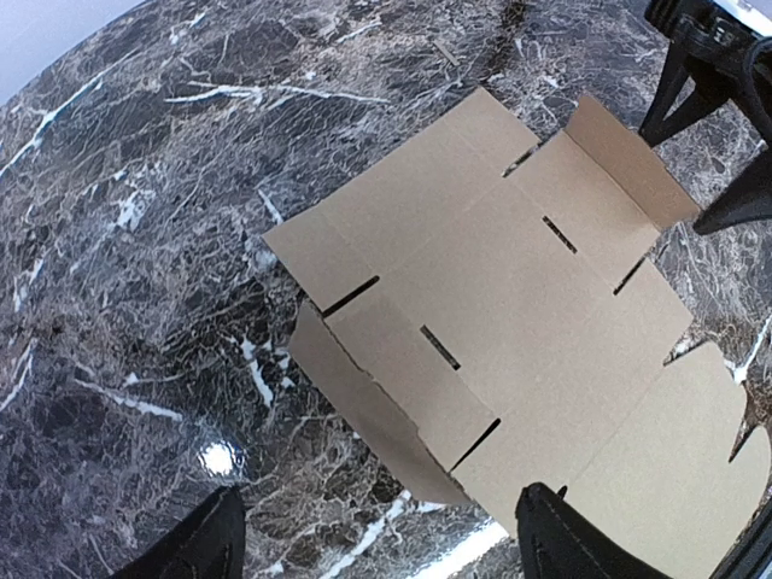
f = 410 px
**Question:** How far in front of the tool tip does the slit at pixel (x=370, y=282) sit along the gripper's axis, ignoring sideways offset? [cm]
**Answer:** 15.2 cm

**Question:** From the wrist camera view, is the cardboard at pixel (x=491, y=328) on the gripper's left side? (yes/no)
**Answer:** No

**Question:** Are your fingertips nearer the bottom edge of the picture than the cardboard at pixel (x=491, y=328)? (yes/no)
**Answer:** Yes

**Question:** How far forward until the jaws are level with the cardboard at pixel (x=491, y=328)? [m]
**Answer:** 0.136 m

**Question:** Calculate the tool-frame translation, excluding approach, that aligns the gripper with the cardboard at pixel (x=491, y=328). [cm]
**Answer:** Right 6.2 cm, down 2.4 cm

